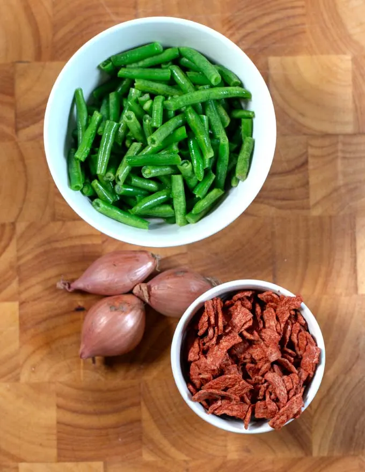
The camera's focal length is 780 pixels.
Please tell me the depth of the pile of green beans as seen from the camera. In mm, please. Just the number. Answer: 526
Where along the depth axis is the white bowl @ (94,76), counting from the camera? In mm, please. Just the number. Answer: 549
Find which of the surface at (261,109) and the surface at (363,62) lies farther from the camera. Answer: surface at (363,62)
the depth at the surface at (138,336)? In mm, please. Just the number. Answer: 591
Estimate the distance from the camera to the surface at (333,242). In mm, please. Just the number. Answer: 613
